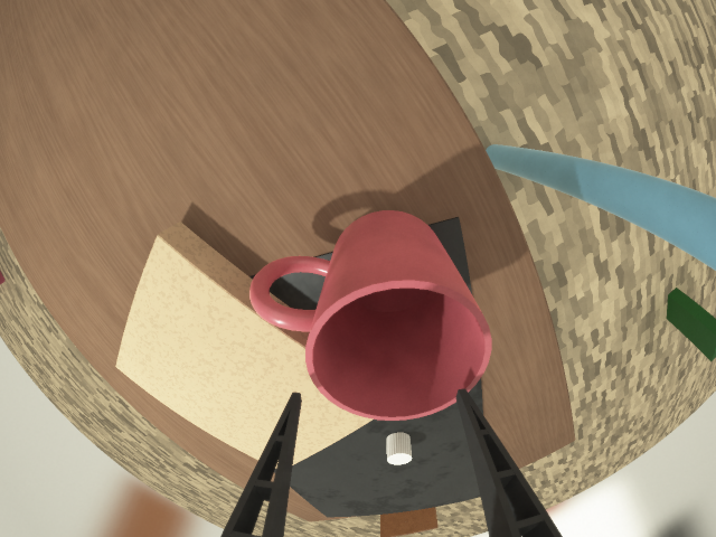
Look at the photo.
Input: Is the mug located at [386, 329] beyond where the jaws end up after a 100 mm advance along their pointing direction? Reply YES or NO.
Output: NO
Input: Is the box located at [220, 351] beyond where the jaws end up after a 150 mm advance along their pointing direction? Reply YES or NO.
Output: NO
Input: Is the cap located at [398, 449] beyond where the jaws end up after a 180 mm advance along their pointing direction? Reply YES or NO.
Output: NO
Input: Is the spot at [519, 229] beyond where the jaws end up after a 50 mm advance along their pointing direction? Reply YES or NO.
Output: YES
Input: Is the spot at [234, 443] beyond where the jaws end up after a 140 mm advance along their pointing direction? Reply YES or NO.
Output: NO
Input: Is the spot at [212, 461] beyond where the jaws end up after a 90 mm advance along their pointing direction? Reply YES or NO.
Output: YES
